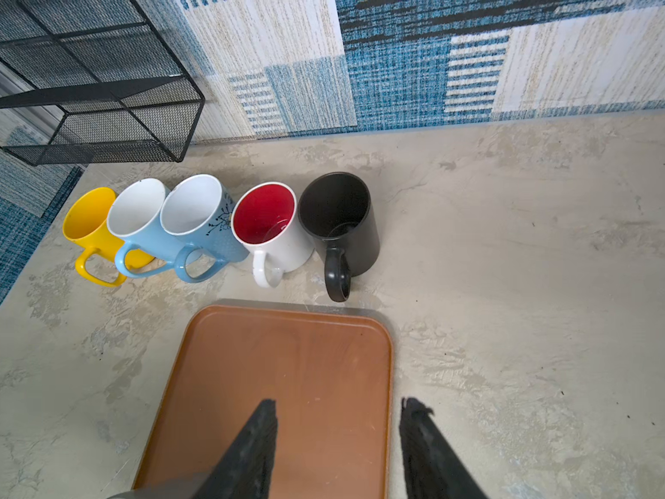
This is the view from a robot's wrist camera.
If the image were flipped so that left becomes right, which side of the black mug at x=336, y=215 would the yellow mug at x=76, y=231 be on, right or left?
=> Right
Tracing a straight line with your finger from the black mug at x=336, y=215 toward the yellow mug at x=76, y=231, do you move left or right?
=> Left
